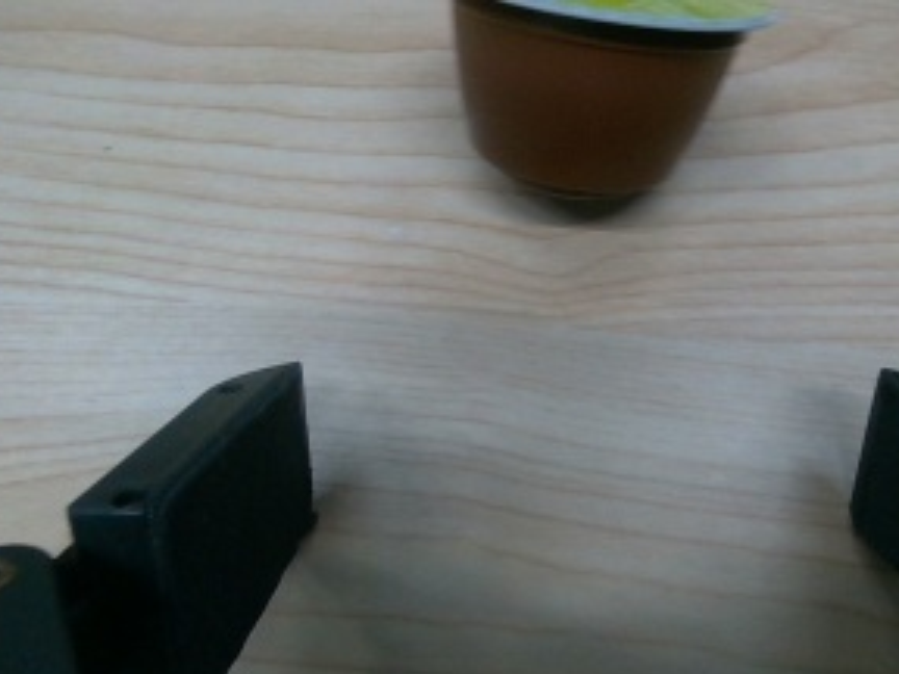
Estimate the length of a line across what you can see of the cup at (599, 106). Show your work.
True size ≈ 3.9 cm
Edge pixels: (464, 88), (699, 120)
Size in pixels = √((699 − 464)² + (120 − 88)²) = 237 px
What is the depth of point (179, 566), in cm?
6.1
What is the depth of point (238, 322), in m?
0.117
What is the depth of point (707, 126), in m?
0.138
